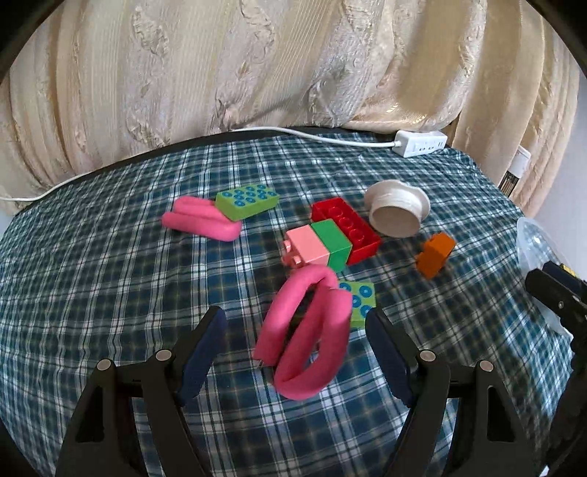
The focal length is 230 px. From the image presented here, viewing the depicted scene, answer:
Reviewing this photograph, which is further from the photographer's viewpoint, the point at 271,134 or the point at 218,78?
the point at 271,134

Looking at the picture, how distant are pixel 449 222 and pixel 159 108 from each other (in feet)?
1.565

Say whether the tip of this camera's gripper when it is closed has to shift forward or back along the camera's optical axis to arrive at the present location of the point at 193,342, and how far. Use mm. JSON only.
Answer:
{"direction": "back", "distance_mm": 53}

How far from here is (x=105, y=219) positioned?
20.9cm

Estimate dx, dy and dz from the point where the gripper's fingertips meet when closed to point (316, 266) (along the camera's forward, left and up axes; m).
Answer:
(0.007, -0.013, 0.024)

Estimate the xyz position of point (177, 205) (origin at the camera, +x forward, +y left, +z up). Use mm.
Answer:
(196, 113, 42)

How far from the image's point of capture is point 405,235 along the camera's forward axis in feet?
0.663

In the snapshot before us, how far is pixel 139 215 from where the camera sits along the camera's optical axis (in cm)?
21.6

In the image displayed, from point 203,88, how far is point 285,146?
0.576 feet

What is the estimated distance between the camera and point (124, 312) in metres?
0.140

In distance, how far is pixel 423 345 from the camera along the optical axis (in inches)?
5.45

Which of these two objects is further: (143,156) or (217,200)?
(143,156)

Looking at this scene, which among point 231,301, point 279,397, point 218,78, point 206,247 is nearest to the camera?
point 279,397

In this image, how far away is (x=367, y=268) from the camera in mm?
185

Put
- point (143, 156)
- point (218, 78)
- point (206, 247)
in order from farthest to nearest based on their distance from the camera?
point (143, 156) > point (218, 78) > point (206, 247)

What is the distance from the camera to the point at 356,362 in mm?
132

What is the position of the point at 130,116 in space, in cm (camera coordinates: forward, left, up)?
(26.1, 28.3, 22.7)

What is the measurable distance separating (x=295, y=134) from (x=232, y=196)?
0.228 metres

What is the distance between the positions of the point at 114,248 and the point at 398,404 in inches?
11.27

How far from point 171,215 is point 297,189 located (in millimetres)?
141

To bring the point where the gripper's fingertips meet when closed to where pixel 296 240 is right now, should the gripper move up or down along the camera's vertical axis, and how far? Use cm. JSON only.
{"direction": "up", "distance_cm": 4.0}

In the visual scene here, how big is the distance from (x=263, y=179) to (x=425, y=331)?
0.775 ft

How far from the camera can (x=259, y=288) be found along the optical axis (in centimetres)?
16.7

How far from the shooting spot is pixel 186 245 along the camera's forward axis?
189 millimetres

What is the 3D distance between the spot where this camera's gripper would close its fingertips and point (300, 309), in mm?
25

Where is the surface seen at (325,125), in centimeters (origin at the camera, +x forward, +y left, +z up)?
(36.8, -5.8, 22.5)
